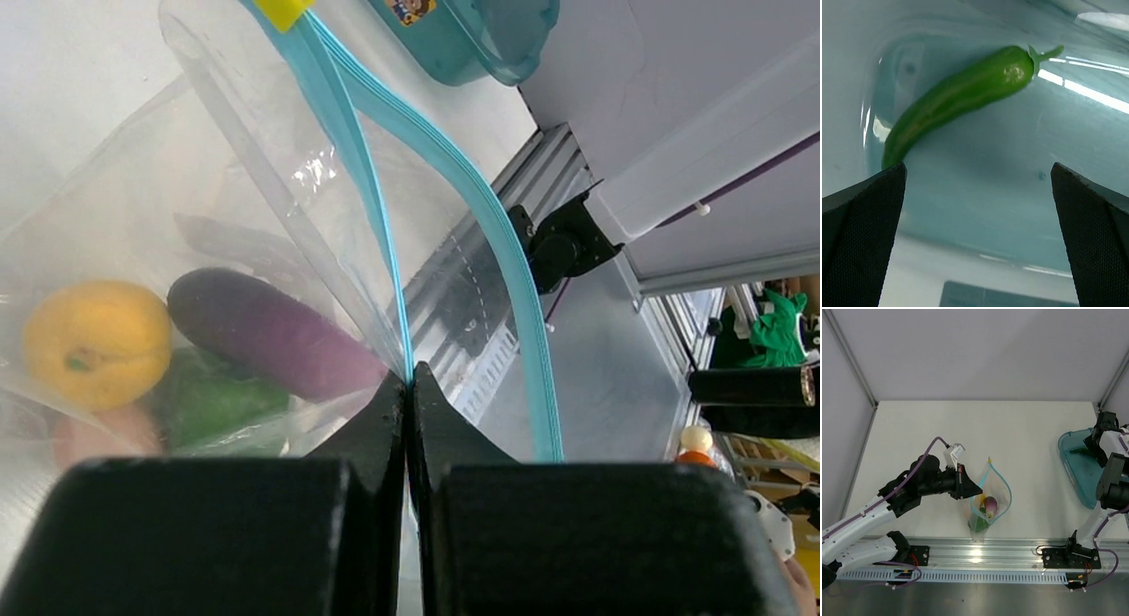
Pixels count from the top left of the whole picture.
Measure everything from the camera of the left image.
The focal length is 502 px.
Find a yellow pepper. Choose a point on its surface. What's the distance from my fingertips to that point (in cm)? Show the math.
Where the fingertips would meet: pixel (408, 371), depth ≈ 14.9 cm
Yellow pepper: pixel (96, 344), depth ≈ 27.8 cm
Forward = object depth - fingertip depth = 27.8 - 14.9 = 12.9 cm
Right of the fingertips ≈ -17.6 cm
Down from the fingertips ≈ 0.1 cm
Total distance = √(forward² + right² + down²) = √(12.9² + (-17.6)² + 0.1²) = 21.8 cm
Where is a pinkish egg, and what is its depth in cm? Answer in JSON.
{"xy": [96, 438], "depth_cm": 28.2}
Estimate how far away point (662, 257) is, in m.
0.776
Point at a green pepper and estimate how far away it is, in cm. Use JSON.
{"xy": [211, 401], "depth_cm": 30.8}
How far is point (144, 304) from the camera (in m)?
0.296
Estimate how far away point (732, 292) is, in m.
1.161
